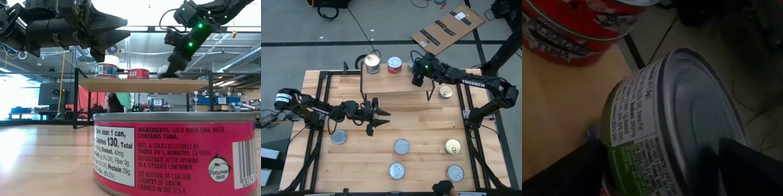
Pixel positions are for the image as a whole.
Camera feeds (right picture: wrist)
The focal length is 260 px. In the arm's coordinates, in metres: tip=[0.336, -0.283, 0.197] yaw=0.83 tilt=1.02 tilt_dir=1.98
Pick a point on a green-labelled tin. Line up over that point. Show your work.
Green-labelled tin: at (678, 148)
Where the gripper would land: (662, 149)
Offset right in the image ≈ -0.009 m (measured in the arm's xy plane; from this camera angle, the point appears right of the landing spot)
Offset up in the image ≈ -0.008 m
Image right, in the arm's axes = (cos(yaw), sin(yaw)) = (cos(0.83), sin(0.83)) = (0.675, 0.738)
Image up, in the arm's axes = (-sin(yaw), cos(yaw)) = (-0.738, 0.675)
Move = offset right × image right + offset up × image up = -0.009 × (0.675, 0.738) + (-0.008) × (-0.738, 0.675) = (0.000, -0.012) m
Goal = tip + move = (0.336, -0.283) + (0.000, -0.012) = (0.336, -0.295) m
Distance to move = √(0.000² + (-0.012)²) = 0.012 m
Lined up already (within 0.02 m)? 0.012 < 0.02, so yes
